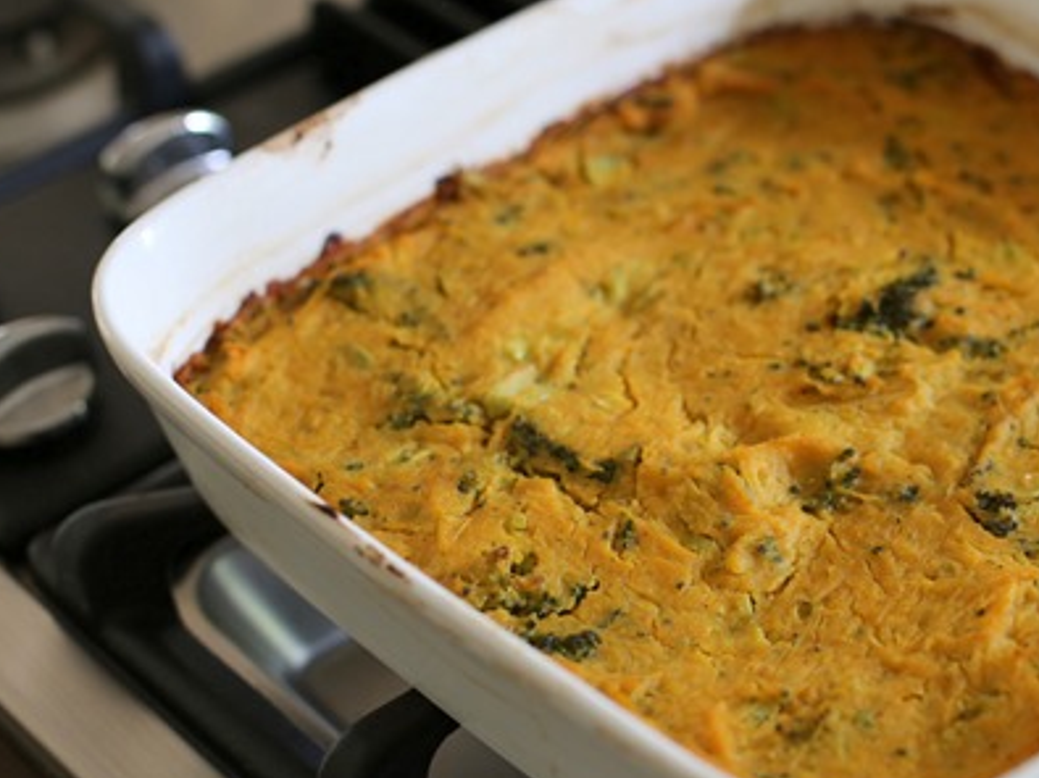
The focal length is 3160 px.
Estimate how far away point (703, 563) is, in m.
0.657
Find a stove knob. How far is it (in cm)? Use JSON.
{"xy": [161, 159], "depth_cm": 78.2}
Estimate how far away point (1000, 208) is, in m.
0.752
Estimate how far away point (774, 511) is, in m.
0.667
